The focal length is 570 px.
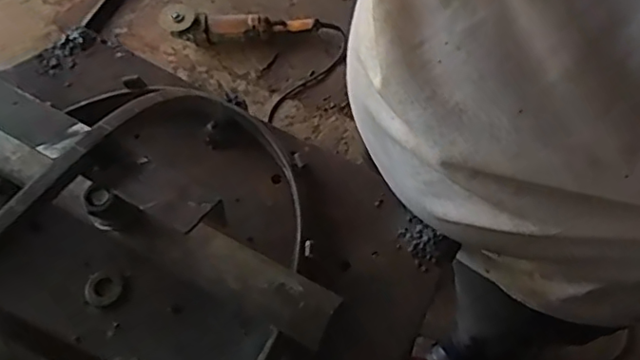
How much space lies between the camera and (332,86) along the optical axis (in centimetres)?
139.9

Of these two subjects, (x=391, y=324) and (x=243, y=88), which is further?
(x=243, y=88)

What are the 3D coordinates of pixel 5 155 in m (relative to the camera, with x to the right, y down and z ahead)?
(-0.189, -0.015, 0.371)

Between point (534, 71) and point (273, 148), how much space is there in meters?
0.217

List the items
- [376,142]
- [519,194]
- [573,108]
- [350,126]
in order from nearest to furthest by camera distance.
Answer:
1. [573,108]
2. [519,194]
3. [376,142]
4. [350,126]

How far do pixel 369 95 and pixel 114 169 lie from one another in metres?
0.136

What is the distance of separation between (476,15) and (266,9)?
132.7 centimetres

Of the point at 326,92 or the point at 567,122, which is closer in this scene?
the point at 567,122

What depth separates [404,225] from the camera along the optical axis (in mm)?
373

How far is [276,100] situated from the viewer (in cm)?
137.9

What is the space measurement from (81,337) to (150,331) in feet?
0.132

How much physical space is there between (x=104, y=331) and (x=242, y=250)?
4.16 inches

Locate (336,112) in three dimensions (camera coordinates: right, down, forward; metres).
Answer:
(0.041, -0.162, 1.370)

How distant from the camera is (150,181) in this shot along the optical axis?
30.0 centimetres

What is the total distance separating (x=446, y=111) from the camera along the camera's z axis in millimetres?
247

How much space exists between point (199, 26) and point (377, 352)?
1.196 meters

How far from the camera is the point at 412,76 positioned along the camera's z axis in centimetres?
25.2

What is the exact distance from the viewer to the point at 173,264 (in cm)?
34.2

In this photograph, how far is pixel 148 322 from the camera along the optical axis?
1.206 ft

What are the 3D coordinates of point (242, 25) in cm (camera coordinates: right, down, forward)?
(-18.1, -37.2, 140.0)

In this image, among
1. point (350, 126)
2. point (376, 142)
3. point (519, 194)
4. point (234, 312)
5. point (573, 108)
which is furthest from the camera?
point (350, 126)

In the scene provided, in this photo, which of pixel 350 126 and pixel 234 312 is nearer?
pixel 234 312

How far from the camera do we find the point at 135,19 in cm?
153.3
